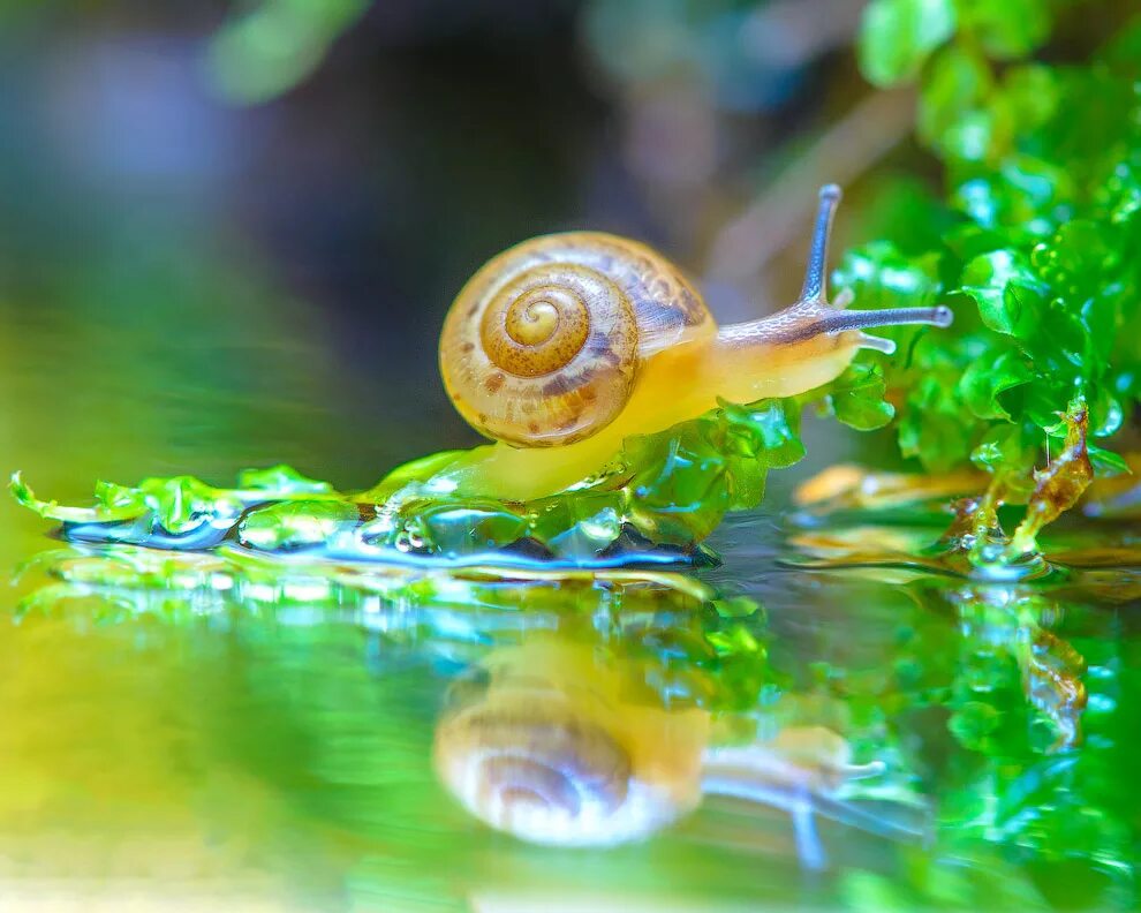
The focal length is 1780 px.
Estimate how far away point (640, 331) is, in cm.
7.7
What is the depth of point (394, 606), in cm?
6.7
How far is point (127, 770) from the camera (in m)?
0.054
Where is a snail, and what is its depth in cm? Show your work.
Pixel: (622, 354)
Endpoints: (446, 385), (947, 309)
Apparent span = √((947 − 446)² + (385 − 309)²) = 507 px
Physical span ≈ 2.2 cm
Depth = focal length × physical span / apparent span = 1780 × 2.2 / 507 = 7.7 cm
